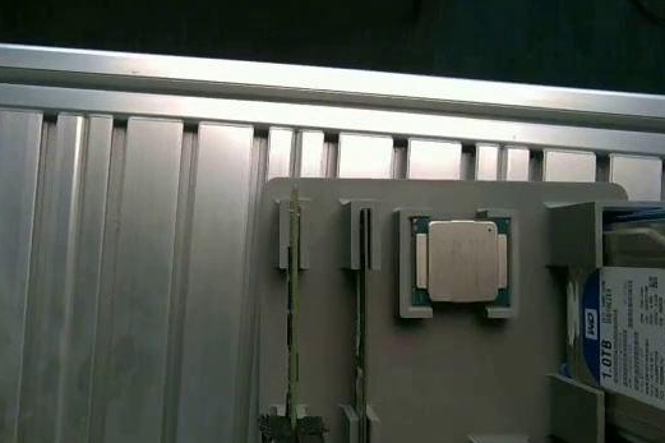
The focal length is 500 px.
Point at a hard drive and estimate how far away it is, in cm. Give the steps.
Position in the image: (632, 333)
Edge pixels: (622, 215), (622, 428)
Size in pixels = 428 - 215 = 213 px
Actual size ≈ 9.9 cm
Depth = focal length × actual size / size in pixels = 500 × 9.9 / 213 = 23.2 cm
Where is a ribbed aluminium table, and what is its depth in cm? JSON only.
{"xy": [92, 310], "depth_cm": 28.0}
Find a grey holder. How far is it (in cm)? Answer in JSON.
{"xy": [460, 386], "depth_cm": 27.2}
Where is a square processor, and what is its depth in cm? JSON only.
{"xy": [462, 261], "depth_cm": 26.2}
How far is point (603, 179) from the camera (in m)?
0.291
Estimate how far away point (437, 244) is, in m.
0.262
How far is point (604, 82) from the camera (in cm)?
116.1
